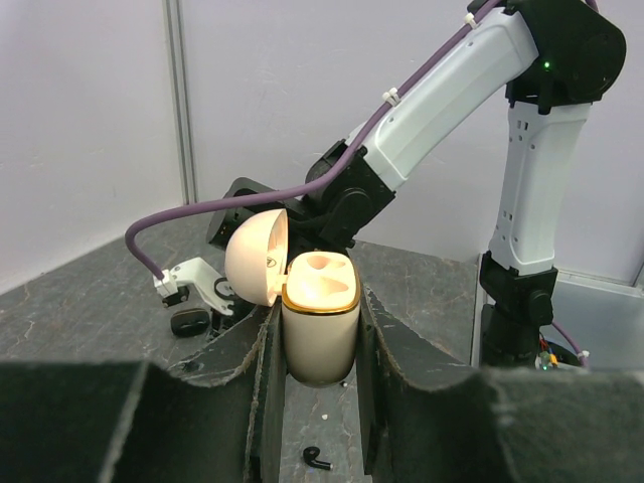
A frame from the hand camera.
What's the depth to the spot at (437, 370)? Answer in a sentence.
Answer: The spot at (437, 370) has a depth from the camera of 2.9 inches.
So how far away from us is the spot at (439, 63) in this picture? Answer in a sentence.
Answer: The distance between the lens and the spot at (439, 63) is 14.0 inches.
How long would a straight line from the spot at (283, 437) to the spot at (437, 370) be? Answer in a sentence.
Answer: The 3D distance between the spot at (283, 437) and the spot at (437, 370) comes to 15.5 inches.
Range to the spot at (86, 433)? Answer in a sentence.
Answer: Measured from the camera, the spot at (86, 433) is 1.2 inches away.
How far does the spot at (229, 141) sit from the spot at (439, 63)? Answer in a sentence.
Answer: The straight-line distance between the spot at (439, 63) and the spot at (229, 141) is 26.6 inches.
Along the viewing direction, how far away is the spot at (229, 141)? Answer in a sentence.
Answer: The camera sees the spot at (229, 141) at a depth of 36.9 inches.
closer one? the spot at (597, 259) / the spot at (18, 217)
Answer in a sentence.
Answer: Comparing the spot at (597, 259) and the spot at (18, 217), the smaller distance from the camera belongs to the spot at (18, 217).
